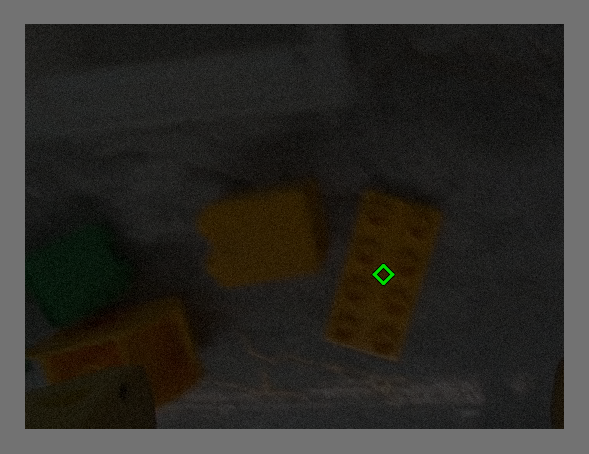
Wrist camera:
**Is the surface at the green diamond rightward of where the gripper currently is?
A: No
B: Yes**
B

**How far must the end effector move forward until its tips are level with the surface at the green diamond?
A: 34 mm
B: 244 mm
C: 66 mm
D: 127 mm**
D

